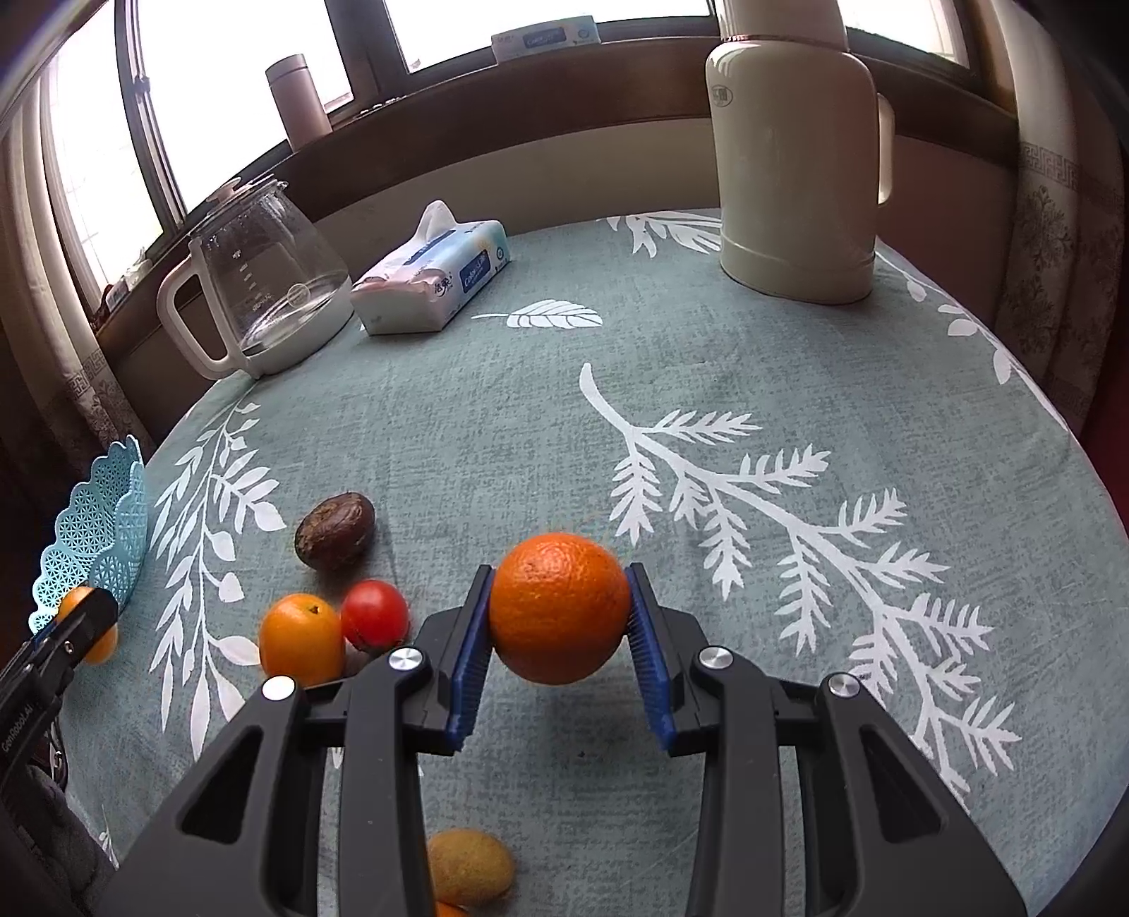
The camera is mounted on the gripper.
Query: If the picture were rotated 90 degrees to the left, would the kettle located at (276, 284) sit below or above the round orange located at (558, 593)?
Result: Below
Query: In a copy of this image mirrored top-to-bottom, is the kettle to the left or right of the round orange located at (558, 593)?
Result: Left
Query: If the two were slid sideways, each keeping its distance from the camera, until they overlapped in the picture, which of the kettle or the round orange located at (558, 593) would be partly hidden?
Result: The kettle
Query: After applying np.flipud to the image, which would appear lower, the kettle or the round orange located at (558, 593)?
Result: The kettle
